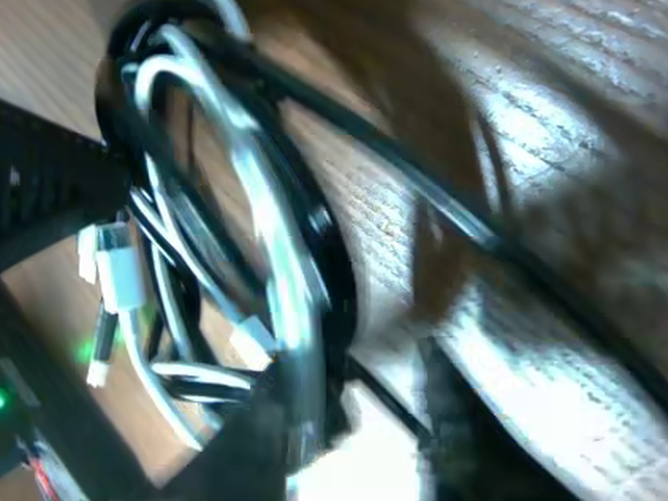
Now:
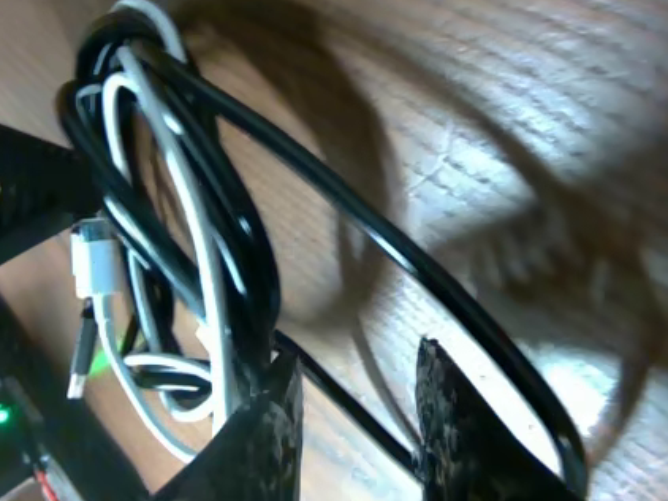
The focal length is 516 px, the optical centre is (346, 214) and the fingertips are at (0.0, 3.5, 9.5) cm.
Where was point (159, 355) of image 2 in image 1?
[192, 365]
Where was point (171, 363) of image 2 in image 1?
[206, 374]
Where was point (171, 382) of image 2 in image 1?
[207, 394]
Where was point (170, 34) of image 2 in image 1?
[230, 12]
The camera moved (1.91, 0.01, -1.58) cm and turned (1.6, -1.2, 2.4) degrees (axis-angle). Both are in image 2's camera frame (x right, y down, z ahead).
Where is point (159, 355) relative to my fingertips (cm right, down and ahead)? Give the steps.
Same point in image 1: (192, 365)
Lens distortion: small
Corrected for the turn = (192, 365) rotated by (-1.6, 1.2, -2.4) degrees = (209, 386)
Disparity in x = 209 − 159 = 50 px
Pixels from centre = 209 − 346 = -137 px
Depth = (focal length × move right − pixels from centre × move ahead) / disparity = (516 × 1.91 − (-137) × (-1.58)) / 50 = (985.56 − 216.46) / 50 = 769.1 / 50 = 15.4 cm
Right of the camera = (x − centre x) × depth / focal length = (159 − 346) × 15.4 / 516 = -5.6 cm
Down from the camera = (y − centre y) × depth / focal length = (355 − 214) × 15.4 / 516 = 4.2 cm
Offset = (right, down, depth) − fingertips = (-5.6, 4.2, 15.4) − (0.0, 3.5, 9.5) = (-5.6, 0.7, 5.9) cm
Would closing now pinch that exact spot? no
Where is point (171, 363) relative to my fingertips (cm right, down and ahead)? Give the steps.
Same point in image 1: (206, 374)
Lens distortion: small
Corrected for the turn = (206, 374) rotated by (-1.6, 1.2, -2.4) degrees = (223, 395)
Disparity in x = 223 − 171 = 52 px
Pixels from centre = 223 − 346 = -123 px
Depth = (focal length × move right − pixels from centre × move ahead) / disparity = (516 × 1.91 − (-123) × (-1.58)) / 52 = (985.56 − 194.34) / 52 = 791.22 / 52 = 15.2 cm
Right of the camera = (x − centre x) × depth / focal length = (171 − 346) × 15.2 / 516 = -5.2 cm
Down from the camera = (y − centre y) × depth / focal length = (363 − 214) × 15.2 / 516 = 4.4 cm
Offset = (right, down, depth) − fingertips = (-5.2, 4.4, 15.2) − (0.0, 3.5, 9.5) = (-5.2, 0.9, 5.7) cm
Would closing now pinch that exact spot? no
